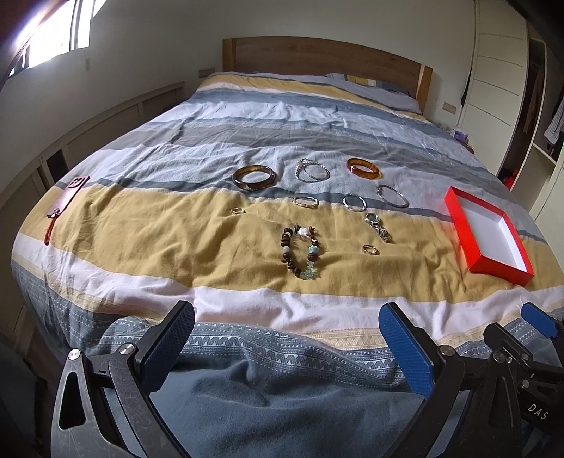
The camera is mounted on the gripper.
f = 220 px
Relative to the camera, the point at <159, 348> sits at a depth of 6.6 cm.
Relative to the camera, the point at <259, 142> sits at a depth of 49.5 cm.
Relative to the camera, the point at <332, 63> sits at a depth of 132.9 cm.
